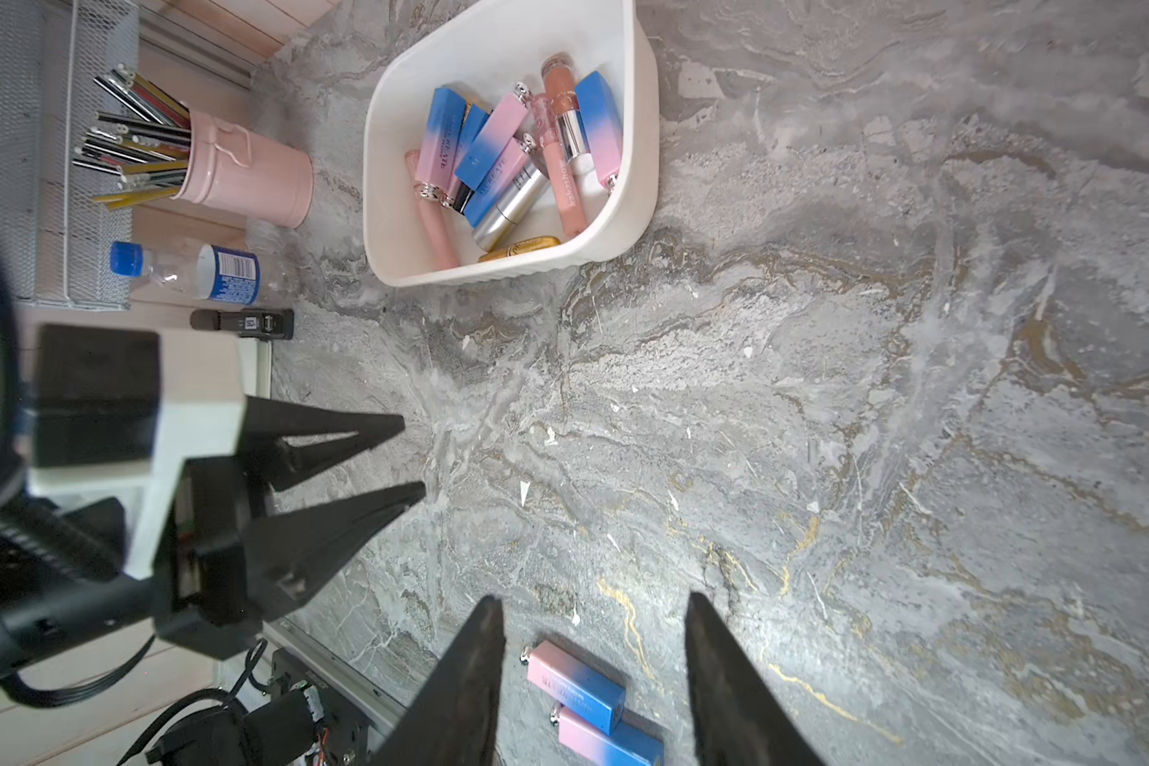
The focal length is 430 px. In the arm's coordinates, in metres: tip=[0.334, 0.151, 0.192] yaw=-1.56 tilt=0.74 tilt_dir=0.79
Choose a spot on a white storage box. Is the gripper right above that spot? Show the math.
White storage box: pixel (489, 49)
Spot straight below the gripper: (770, 480)
Gap right in the picture ≈ -0.189 m
Gap up in the picture ≈ 0.286 m
Picture right, in the arm's axes = (cos(yaw), sin(yaw)) = (cos(-1.56), sin(-1.56)) = (0.011, -1.000)
Picture up, in the arm's axes = (-sin(yaw), cos(yaw)) = (1.000, 0.011)
Move = gap right × picture right + gap up × picture up = -0.189 × (0.011, -1.000) + 0.286 × (1.000, 0.011) = (0.284, 0.192) m
New position = tip + move = (0.334, 0.151) + (0.284, 0.192) = (0.618, 0.343) m
Length of the move = √(0.284² + 0.192²) = 0.343 m
Lined up (within 0.02 m)? 0.343 ≥ 0.02, so no
